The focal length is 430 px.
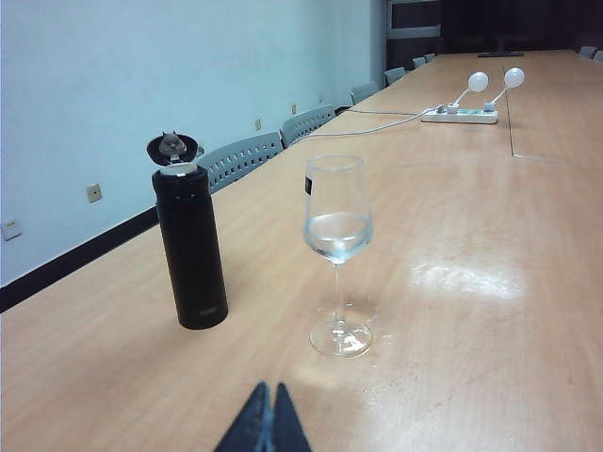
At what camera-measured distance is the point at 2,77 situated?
196.7cm

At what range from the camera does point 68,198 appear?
7.751ft

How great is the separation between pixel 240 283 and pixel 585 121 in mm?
1470

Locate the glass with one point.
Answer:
[338, 221]

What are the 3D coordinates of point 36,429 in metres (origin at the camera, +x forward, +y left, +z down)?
(0.426, 0.270, 0.205)

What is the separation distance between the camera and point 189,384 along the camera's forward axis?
47.2cm

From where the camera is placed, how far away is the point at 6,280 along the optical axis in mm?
2104

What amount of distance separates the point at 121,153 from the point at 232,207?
78.34 inches

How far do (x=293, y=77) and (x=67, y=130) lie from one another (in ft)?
9.180

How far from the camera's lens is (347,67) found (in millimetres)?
5866

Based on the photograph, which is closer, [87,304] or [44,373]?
[44,373]

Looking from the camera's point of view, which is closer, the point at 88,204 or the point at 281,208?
the point at 281,208

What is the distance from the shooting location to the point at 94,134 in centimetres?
246.4

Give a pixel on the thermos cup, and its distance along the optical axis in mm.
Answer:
[190,250], 515 mm

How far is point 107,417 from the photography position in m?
0.436

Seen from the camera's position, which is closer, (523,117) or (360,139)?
(360,139)

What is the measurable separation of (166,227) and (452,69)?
11.516 ft

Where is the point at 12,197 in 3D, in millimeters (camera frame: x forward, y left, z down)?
(2083, 1425, -133)

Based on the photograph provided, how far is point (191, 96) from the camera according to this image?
317.0 centimetres
